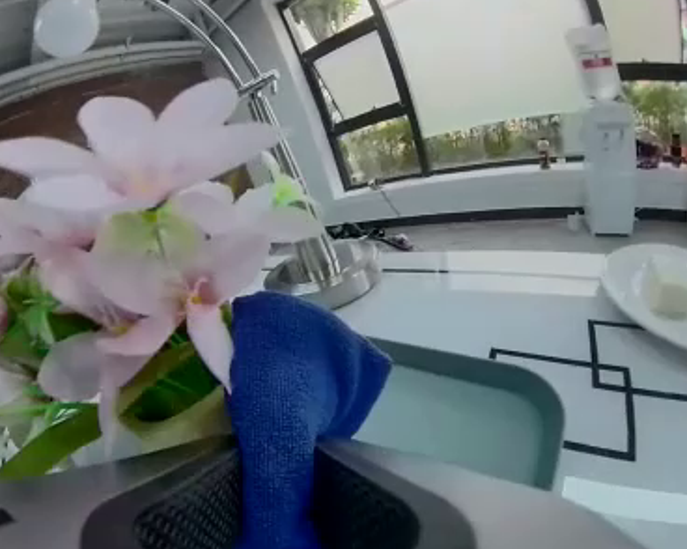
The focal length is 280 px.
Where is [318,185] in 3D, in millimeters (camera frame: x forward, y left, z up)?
(3091, 262, 990)

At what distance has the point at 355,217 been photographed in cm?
308.3

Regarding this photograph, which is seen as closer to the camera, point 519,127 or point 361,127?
point 519,127

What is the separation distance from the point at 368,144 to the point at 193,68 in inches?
89.76

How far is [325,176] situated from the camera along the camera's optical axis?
2.988 m

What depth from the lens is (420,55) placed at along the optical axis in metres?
2.218

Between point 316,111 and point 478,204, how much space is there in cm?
187.5

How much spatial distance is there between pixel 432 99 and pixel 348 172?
1171 millimetres

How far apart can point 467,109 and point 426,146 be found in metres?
0.512

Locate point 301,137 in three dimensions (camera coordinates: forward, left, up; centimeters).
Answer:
(286.0, 40.7, 147.1)

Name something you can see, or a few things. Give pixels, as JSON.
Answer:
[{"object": "blue cloth", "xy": [277, 434]}]

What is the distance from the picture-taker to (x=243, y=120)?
10.005ft

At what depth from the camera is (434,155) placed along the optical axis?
2.674 metres

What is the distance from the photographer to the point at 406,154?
2780mm

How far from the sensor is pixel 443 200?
2.544 meters

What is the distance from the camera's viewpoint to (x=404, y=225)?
2.846 metres

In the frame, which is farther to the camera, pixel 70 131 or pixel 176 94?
pixel 176 94
